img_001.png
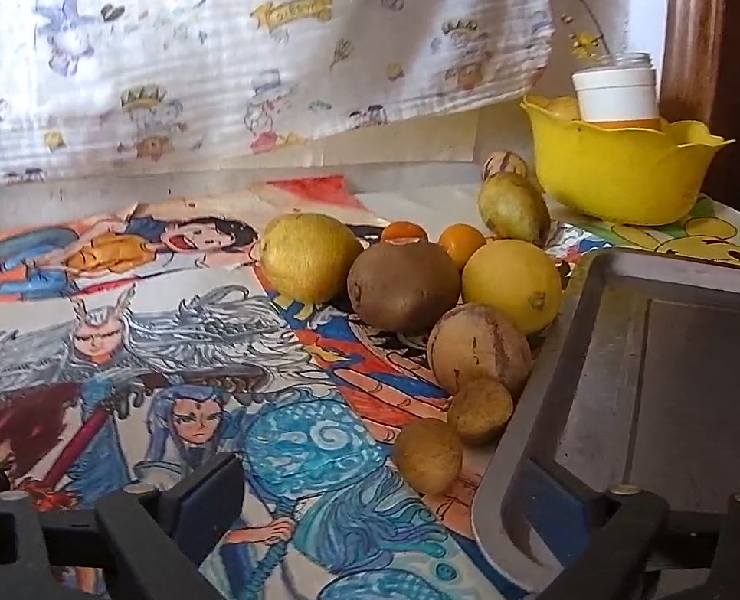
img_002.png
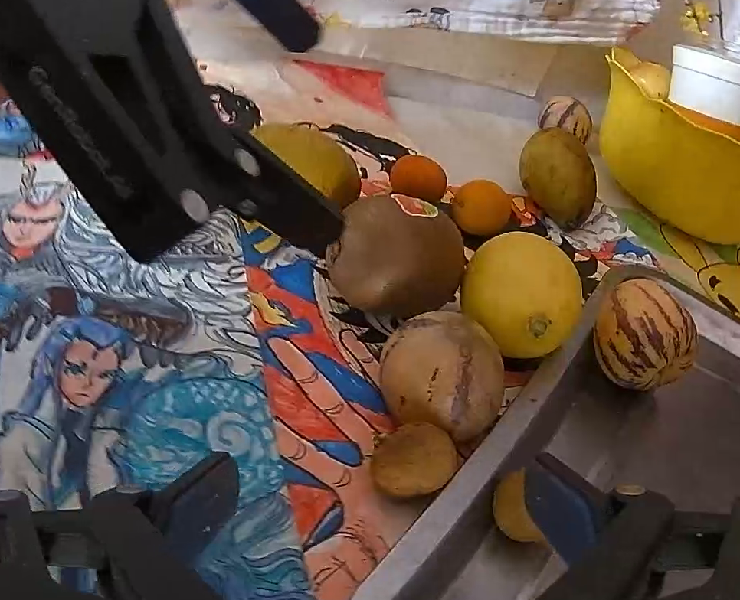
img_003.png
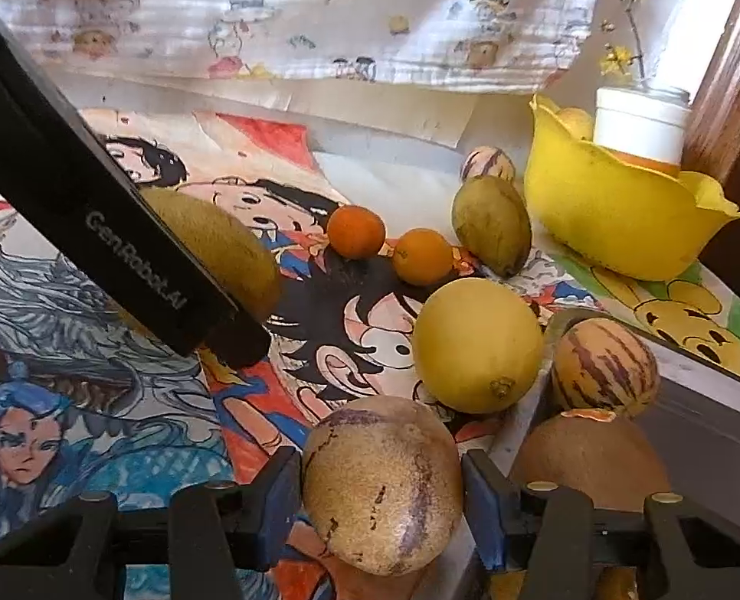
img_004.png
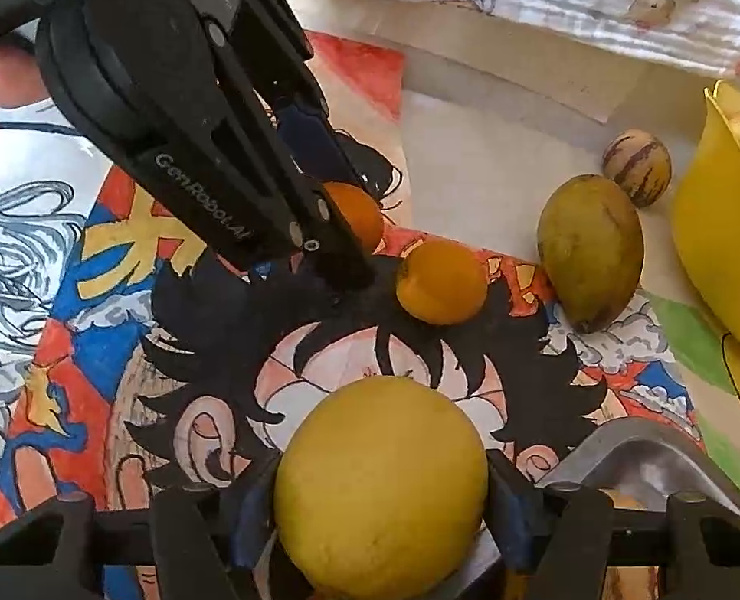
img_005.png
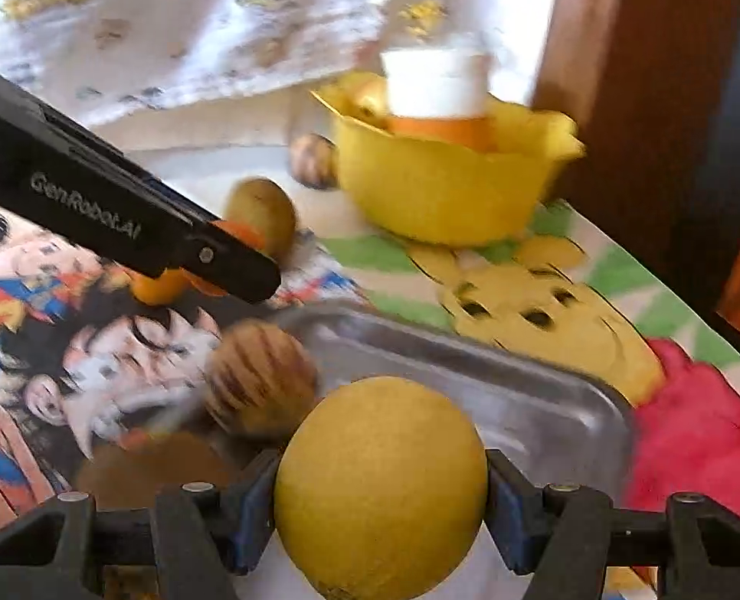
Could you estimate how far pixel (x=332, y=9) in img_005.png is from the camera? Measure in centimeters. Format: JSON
{"answer_cm": 45}

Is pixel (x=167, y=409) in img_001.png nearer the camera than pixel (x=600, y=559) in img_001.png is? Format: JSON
{"answer": false}

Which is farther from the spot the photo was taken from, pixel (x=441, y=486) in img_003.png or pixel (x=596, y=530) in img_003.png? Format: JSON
{"answer": "pixel (x=441, y=486) in img_003.png"}

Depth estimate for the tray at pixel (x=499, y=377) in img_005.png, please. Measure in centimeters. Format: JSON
{"answer_cm": 30}

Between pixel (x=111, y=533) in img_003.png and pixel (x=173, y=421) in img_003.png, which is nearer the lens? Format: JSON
{"answer": "pixel (x=111, y=533) in img_003.png"}

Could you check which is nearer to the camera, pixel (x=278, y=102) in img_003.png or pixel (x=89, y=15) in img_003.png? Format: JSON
{"answer": "pixel (x=89, y=15) in img_003.png"}

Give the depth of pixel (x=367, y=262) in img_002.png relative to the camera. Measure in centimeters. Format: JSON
{"answer_cm": 24}

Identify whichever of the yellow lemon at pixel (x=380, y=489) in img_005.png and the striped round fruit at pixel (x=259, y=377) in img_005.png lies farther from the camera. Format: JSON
{"answer": "striped round fruit"}

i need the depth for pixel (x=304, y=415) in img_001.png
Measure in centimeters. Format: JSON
{"answer_cm": 25}

